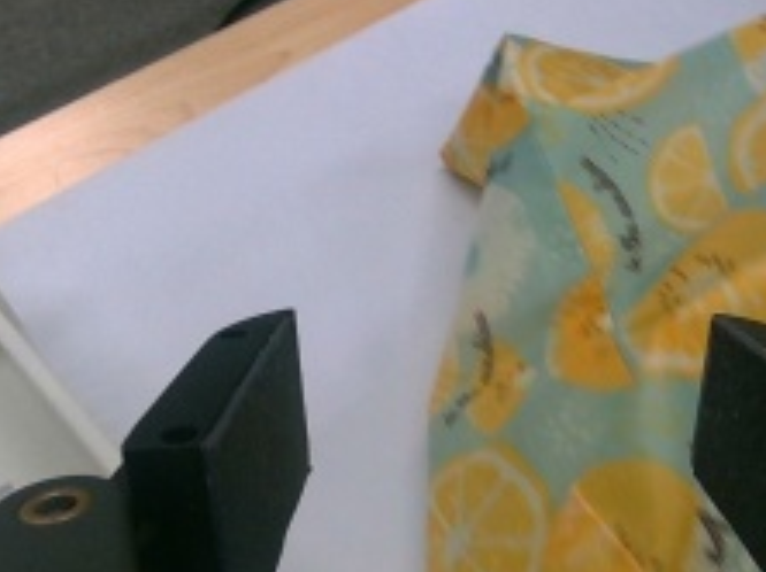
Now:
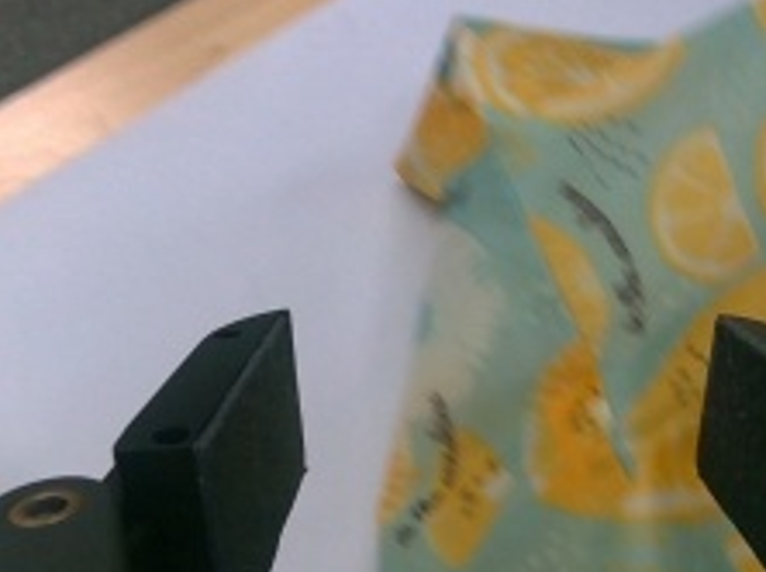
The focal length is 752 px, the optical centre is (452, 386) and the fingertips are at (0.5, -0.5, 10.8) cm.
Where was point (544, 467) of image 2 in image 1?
[561, 361]
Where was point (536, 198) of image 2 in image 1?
[563, 166]
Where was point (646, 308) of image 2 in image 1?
[643, 252]
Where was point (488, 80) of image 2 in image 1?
[529, 80]
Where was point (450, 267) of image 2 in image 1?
[495, 217]
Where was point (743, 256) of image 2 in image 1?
[715, 214]
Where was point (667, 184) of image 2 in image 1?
[661, 163]
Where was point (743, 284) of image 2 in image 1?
[714, 232]
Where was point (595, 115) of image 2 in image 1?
[609, 109]
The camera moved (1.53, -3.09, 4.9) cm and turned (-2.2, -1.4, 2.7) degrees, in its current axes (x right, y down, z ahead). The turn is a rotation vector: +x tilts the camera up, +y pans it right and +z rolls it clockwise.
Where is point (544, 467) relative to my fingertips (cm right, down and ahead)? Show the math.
Match in image 1: (561, 361)
Lens distortion: small
Corrected for the turn = (561, 361) rotated by (2.2, 1.4, -2.7) degrees = (578, 326)
Disparity in y = 326 - 467 = -141 px
Pixels from centre = 326 - 386 = -60 px
Depth = (focal length * move down - pixels from centre * move ahead) / disparity = (752 * (-3.09) - (-60) * 4.9) / (-141) = (-2323.68 - (-294)) / (-141) = -2029.68 / (-141) = 14.4 cm
Right of the camera = (x - centre x) * depth / focal length = (544 - 452) * 14.4 / 752 = 1.8 cm
Down from the camera = (y - centre y) * depth / focal length = (467 - 386) * 14.4 / 752 = 1.6 cm
From the fingertips = (right, down, depth) - fingertips = (1.8, 1.6, 14.4) - (0.5, -0.5, 10.8) = (1.3, 2.1, 3.6) cm
Between the fingers? no
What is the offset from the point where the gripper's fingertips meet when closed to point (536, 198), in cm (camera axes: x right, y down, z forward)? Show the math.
Match in image 1: (563, 166)
Lens distortion: small
Corrected for the turn = (563, 166) rotated by (2.2, 1.4, -2.7) degrees = (572, 128)
Disparity in y = 128 - 198 = -70 px
Pixels from centre = 128 - 386 = -258 px
Depth = (focal length * move down - pixels from centre * move ahead) / disparity = (752 * (-3.09) - (-258) * 4.9) / (-70) = (-2323.68 - (-1264.2)) / (-70) = -1059.48 / (-70) = 15.1 cm
Right of the camera = (x - centre x) * depth / focal length = (536 - 452) * 15.1 / 752 = 1.7 cm
Down from the camera = (y - centre y) * depth / focal length = (198 - 386) * 15.1 / 752 = -3.8 cm
From the fingertips = (right, down, depth) - fingertips = (1.7, -3.8, 15.1) - (0.5, -0.5, 10.8) = (1.2, -3.3, 4.3) cm
Between the fingers? no
